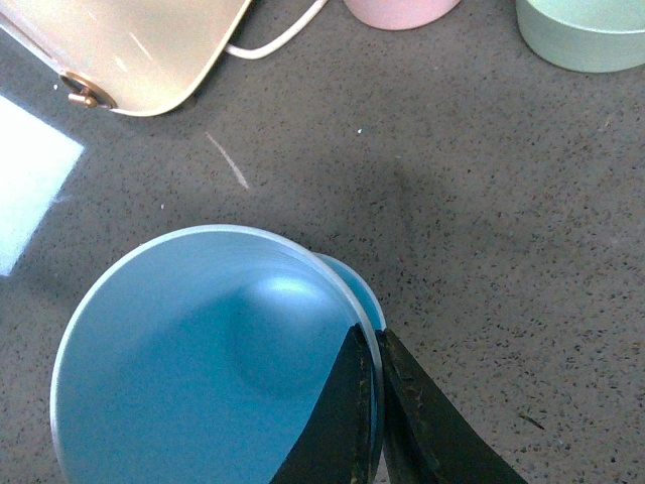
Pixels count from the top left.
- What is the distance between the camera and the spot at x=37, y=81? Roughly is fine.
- 39 centimetres
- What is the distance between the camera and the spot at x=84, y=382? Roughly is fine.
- 11 centimetres
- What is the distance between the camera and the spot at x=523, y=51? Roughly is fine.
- 26 centimetres
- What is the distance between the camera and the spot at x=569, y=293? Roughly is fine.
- 22 centimetres
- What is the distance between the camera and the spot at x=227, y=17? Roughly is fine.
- 30 centimetres
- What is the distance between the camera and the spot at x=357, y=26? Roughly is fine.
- 31 centimetres
